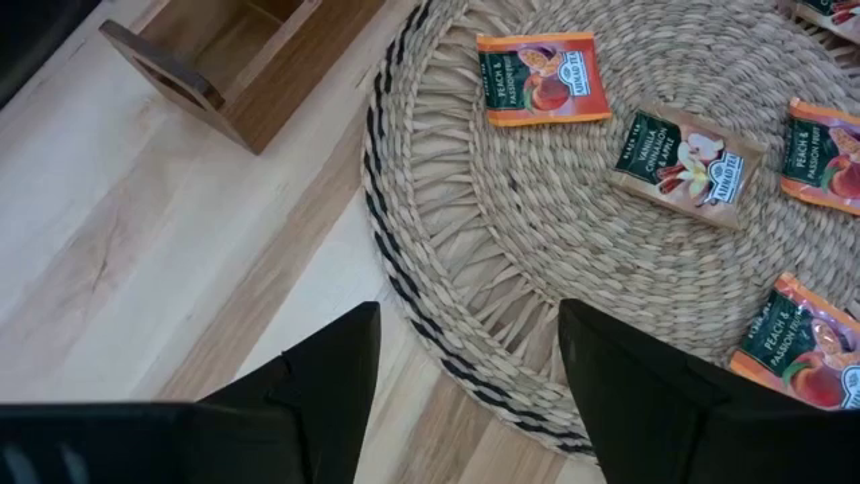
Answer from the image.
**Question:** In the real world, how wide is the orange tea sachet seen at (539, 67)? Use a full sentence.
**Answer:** The orange tea sachet seen at (539, 67) is roughly 7.1 centimetres across.

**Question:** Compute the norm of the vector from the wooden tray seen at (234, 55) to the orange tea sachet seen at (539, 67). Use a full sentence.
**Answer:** As the crow flies, the wooden tray seen at (234, 55) to the orange tea sachet seen at (539, 67) is 19.2 centimetres.

